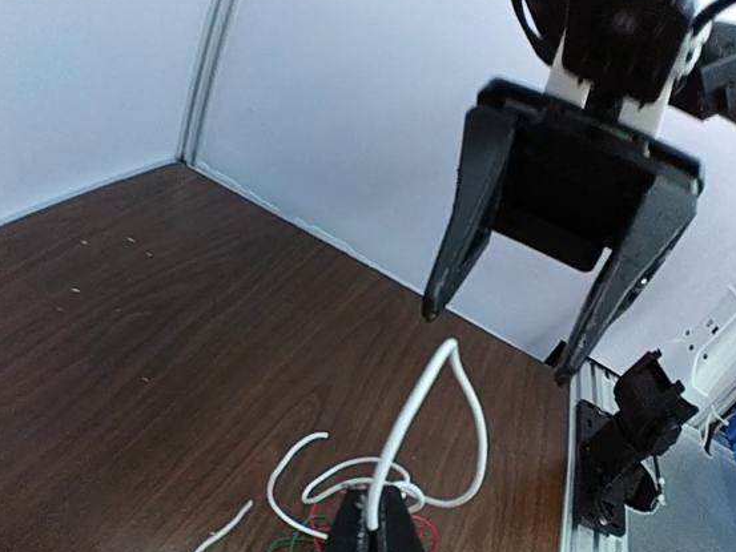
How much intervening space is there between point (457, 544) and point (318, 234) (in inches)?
19.13

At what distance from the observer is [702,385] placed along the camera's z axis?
34.1 centimetres

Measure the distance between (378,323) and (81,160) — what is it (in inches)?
18.52

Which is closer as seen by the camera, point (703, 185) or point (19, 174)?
point (703, 185)

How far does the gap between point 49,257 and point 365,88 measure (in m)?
0.46

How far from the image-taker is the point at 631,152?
143mm

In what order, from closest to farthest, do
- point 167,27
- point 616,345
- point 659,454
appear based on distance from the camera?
1. point 659,454
2. point 167,27
3. point 616,345

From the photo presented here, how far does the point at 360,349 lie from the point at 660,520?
0.42 metres

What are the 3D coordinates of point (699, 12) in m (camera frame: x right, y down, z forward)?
(0.088, -0.070, 0.082)

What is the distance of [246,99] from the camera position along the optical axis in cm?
66.6

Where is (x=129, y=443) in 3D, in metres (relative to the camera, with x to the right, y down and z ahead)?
(-0.185, 0.130, 0.298)

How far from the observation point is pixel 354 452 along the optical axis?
1.227 ft

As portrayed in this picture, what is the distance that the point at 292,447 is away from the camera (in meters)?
0.36

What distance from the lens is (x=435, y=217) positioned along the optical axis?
0.64m

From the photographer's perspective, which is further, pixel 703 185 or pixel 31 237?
pixel 31 237

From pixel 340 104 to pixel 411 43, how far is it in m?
0.14

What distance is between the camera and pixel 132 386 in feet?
1.11

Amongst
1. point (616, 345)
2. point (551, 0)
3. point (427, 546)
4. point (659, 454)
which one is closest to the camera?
point (551, 0)

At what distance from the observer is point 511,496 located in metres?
0.38

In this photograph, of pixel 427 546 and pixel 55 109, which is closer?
pixel 427 546

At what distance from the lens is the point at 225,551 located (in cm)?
26.1

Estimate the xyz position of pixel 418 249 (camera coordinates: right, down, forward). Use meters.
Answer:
(0.075, -0.040, 0.664)

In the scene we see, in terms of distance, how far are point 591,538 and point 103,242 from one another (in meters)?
0.63
